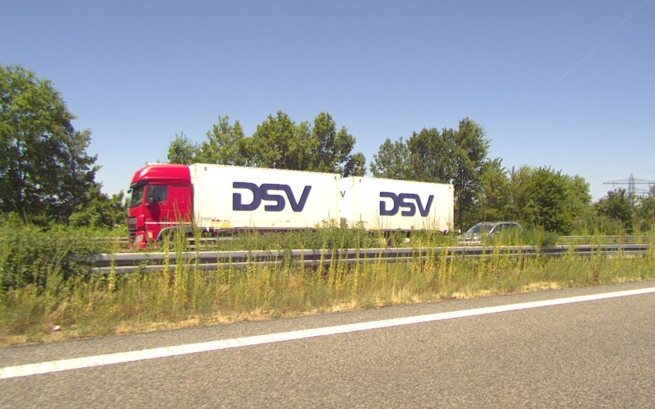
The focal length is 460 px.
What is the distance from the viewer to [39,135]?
26.3m

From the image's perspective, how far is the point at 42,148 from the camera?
26.3 metres

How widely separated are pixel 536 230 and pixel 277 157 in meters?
25.4

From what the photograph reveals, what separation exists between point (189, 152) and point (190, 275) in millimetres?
27057

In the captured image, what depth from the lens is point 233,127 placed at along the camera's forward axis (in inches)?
1340

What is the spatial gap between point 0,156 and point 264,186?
49.4 ft

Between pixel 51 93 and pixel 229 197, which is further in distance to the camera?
pixel 51 93

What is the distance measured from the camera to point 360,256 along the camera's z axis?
922cm

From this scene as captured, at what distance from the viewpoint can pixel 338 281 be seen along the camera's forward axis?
8593mm

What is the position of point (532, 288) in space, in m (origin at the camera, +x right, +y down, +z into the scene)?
(4.36, 1.73, 10.28)

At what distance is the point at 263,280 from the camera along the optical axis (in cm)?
747

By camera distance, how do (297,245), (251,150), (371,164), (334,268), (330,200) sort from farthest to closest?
(371,164), (251,150), (330,200), (334,268), (297,245)

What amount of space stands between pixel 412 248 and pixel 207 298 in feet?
16.6

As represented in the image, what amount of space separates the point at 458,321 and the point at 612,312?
2879 mm

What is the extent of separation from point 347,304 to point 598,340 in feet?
11.2

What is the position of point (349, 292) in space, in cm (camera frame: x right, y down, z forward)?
(37, 151, 822)

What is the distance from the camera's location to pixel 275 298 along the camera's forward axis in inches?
289

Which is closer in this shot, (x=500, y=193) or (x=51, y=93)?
(x=51, y=93)

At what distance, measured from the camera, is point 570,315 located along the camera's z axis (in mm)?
7328

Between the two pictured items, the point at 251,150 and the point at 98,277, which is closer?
the point at 98,277

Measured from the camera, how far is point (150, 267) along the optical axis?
23.2ft

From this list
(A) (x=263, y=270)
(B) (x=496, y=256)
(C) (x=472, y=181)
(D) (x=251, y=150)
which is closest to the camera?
(A) (x=263, y=270)

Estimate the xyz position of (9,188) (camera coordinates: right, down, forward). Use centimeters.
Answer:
(-1774, -88, 2424)
